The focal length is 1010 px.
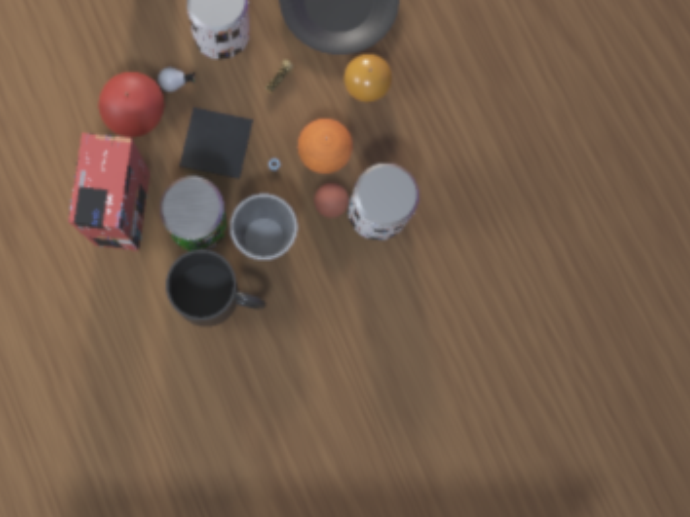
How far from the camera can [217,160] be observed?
127.2 cm

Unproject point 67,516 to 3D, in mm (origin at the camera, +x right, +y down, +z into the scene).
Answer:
(-331, 306, 1203)

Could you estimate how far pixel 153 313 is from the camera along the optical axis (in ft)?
4.079

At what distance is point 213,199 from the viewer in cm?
115.7

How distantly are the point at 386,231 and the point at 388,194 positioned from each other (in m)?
0.053

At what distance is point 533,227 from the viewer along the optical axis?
129.2cm

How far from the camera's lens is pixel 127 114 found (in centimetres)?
120.4

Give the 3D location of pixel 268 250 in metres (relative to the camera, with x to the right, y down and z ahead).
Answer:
(-0.096, -0.010, 1.260)

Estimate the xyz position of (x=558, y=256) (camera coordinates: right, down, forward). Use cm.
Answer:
(26.2, -0.4, 129.0)

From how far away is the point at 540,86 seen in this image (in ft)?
4.328

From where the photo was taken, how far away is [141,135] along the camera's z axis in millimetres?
1239

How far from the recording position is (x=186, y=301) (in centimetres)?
124.4

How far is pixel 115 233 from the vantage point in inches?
44.20
